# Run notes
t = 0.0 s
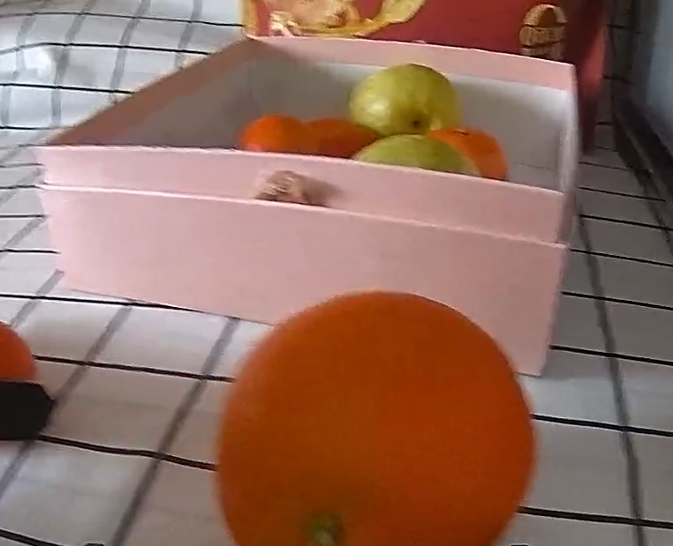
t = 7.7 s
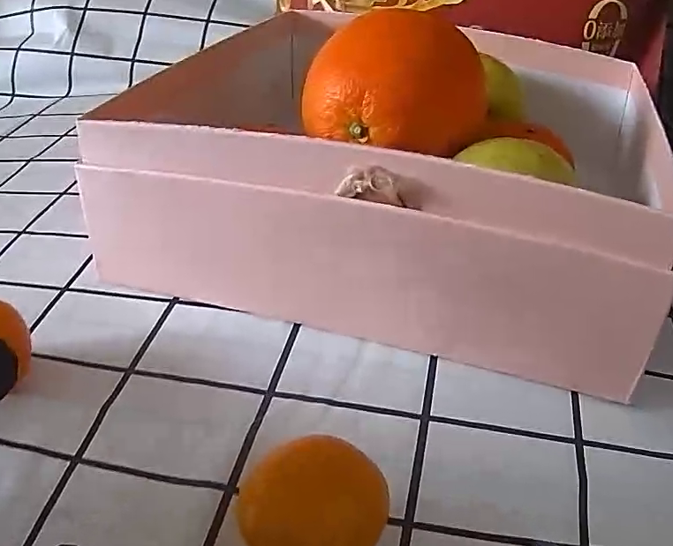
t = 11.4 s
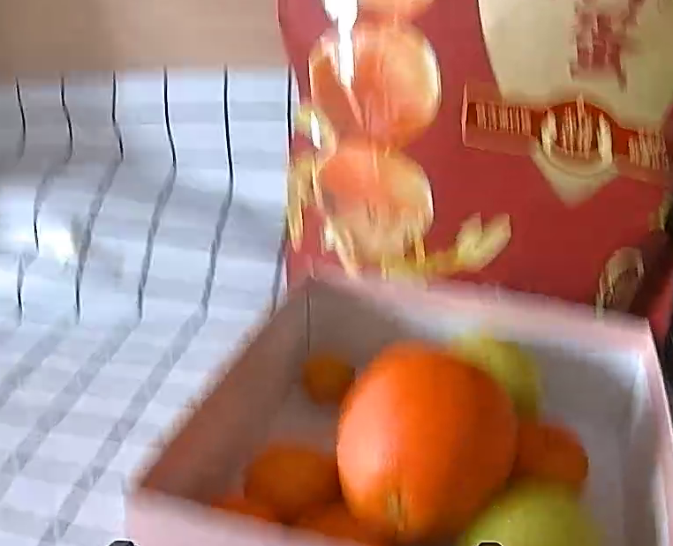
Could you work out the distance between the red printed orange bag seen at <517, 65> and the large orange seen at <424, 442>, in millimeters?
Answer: That's roughly 206 millimeters.
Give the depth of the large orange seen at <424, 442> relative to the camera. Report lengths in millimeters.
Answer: Around 217 millimeters.
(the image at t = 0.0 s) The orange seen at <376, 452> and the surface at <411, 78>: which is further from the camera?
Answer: The surface at <411, 78>.
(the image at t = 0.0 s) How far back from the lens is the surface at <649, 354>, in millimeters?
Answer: That's 228 millimeters.
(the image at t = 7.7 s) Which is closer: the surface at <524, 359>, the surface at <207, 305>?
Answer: The surface at <524, 359> is the nearer one.
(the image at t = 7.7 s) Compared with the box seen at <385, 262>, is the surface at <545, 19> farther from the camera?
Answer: yes
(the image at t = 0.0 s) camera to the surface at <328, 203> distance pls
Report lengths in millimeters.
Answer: Roughly 211 millimeters.
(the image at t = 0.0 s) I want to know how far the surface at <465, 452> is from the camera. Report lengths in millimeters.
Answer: Roughly 97 millimeters.
